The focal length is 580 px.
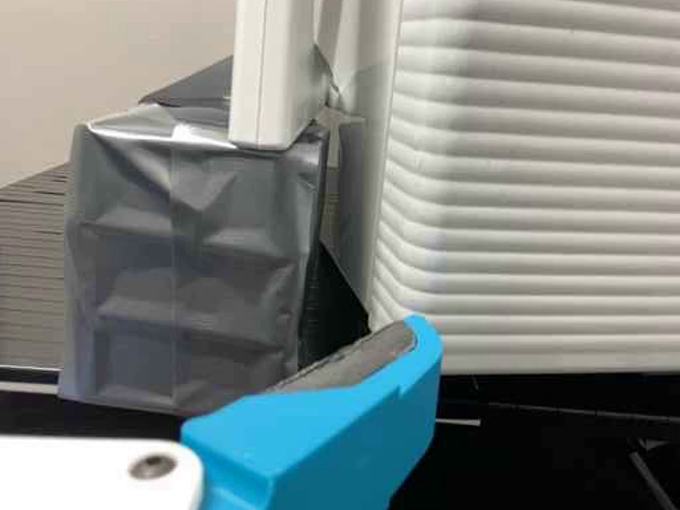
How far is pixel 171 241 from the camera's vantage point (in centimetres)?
20.4

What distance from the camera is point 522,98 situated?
172 mm

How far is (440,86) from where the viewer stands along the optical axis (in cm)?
17.1

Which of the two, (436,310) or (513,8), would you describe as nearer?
(513,8)

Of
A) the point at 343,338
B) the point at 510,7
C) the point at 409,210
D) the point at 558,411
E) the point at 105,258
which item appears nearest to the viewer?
the point at 510,7

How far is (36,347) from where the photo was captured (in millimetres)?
277

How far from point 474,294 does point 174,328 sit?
0.111 metres

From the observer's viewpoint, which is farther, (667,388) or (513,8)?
(667,388)

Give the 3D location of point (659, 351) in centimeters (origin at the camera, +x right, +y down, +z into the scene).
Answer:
(11.2, 3.4, 20.5)

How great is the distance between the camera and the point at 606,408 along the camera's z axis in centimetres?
26.7

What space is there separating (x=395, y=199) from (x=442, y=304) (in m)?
0.039

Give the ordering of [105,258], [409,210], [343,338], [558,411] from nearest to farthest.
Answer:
1. [409,210]
2. [105,258]
3. [558,411]
4. [343,338]

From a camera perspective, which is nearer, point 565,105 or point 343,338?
point 565,105

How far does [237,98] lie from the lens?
18.2 centimetres

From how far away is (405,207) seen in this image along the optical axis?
0.188 metres

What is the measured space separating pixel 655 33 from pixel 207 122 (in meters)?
0.142

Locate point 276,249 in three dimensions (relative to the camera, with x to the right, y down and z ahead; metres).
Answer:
(-0.022, -0.002, 0.203)

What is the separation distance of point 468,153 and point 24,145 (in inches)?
40.99

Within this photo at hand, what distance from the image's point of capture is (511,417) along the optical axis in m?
0.265

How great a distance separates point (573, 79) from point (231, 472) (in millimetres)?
152

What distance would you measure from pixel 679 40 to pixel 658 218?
0.176 feet

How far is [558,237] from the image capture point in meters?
0.187

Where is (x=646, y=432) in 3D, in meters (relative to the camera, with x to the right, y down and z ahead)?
(0.140, 0.081, 0.268)
